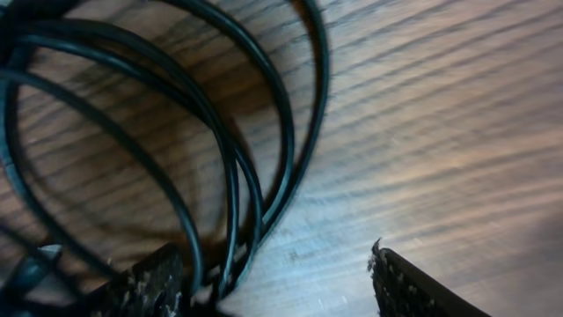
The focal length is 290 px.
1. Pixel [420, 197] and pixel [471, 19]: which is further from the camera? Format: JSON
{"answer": "pixel [420, 197]"}
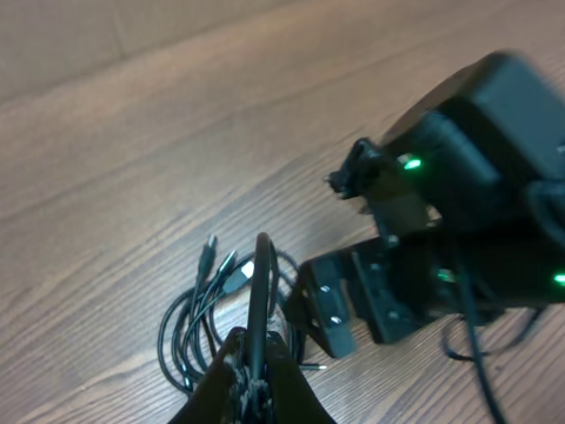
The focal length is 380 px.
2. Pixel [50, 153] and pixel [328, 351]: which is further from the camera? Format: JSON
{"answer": "pixel [50, 153]"}
